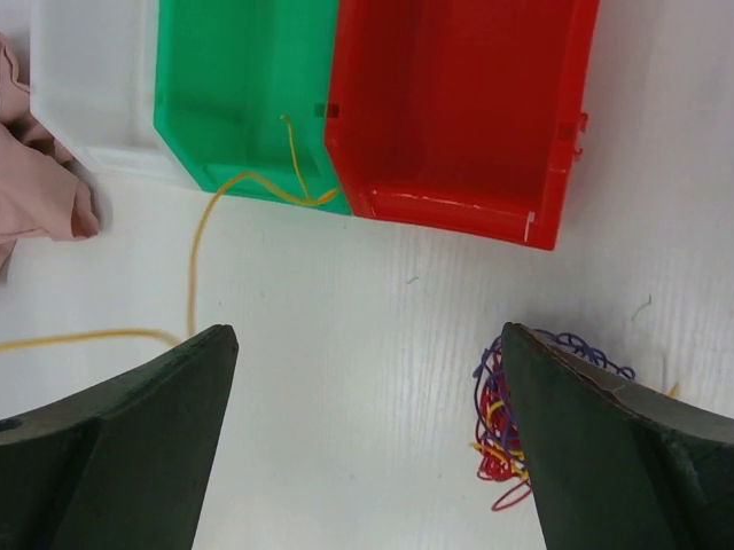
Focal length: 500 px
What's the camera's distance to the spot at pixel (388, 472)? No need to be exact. 36 cm.
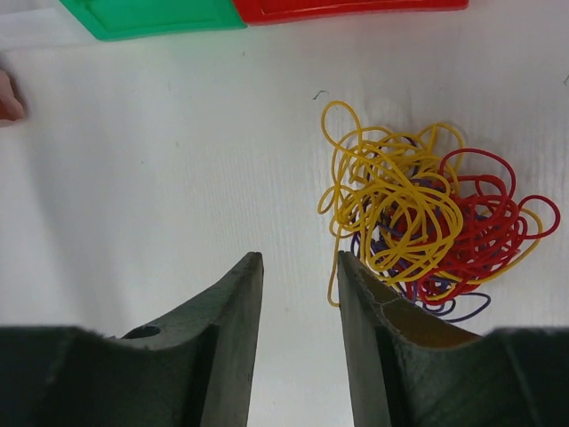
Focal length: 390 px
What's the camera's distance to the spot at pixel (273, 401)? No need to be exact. 33 cm.
